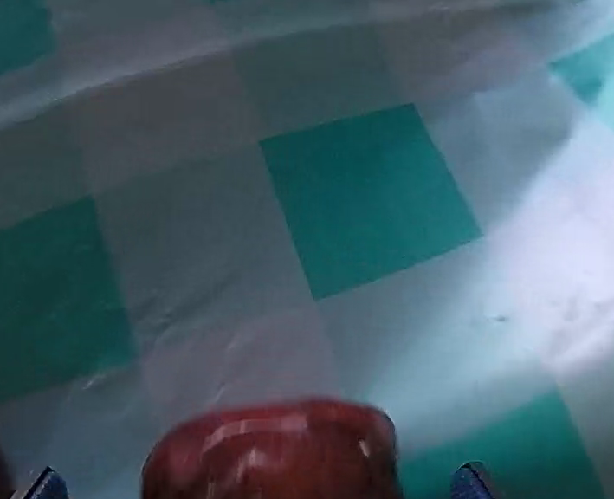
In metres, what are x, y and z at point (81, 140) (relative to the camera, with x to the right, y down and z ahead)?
(-0.074, -0.038, 0.165)

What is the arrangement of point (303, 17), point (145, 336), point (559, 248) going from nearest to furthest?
point (559, 248) → point (145, 336) → point (303, 17)

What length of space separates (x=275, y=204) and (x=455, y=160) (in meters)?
0.06

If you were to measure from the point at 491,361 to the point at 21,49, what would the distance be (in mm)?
186

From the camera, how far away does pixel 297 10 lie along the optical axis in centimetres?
18.1

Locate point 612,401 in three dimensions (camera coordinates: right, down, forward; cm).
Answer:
(7.3, 3.2, 10.6)

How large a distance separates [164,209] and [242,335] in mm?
47

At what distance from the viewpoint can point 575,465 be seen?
0.11 meters

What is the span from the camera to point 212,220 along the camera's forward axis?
0.17 metres

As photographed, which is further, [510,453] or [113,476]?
[113,476]

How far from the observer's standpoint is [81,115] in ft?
0.54

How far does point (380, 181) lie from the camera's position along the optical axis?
17.2 centimetres

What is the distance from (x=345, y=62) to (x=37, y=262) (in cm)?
12.4

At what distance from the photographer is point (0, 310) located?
0.505ft

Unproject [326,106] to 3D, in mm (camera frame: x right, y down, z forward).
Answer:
(7, -49, 177)

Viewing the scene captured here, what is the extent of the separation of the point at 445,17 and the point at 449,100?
0.04 m

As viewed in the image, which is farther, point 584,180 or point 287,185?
point 287,185

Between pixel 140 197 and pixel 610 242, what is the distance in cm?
14.1

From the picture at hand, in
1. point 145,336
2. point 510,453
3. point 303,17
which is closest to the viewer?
point 510,453

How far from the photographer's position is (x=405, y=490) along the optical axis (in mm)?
124

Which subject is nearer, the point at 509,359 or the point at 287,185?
the point at 509,359

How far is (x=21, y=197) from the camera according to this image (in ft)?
0.52

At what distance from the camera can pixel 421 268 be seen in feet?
0.51
